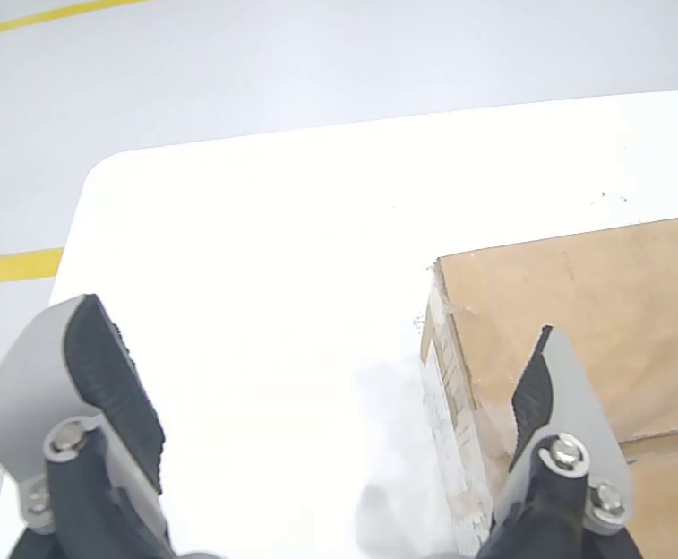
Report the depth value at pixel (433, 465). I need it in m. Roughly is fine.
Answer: 0.35 meters.
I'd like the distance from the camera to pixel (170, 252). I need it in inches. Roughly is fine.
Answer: 19 inches.
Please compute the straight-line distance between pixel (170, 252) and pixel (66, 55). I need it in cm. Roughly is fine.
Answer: 182 centimeters.
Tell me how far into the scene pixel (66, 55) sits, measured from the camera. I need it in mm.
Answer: 1755 millimeters.
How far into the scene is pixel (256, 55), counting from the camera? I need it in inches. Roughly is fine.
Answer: 64 inches.
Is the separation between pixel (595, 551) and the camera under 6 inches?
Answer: Yep.
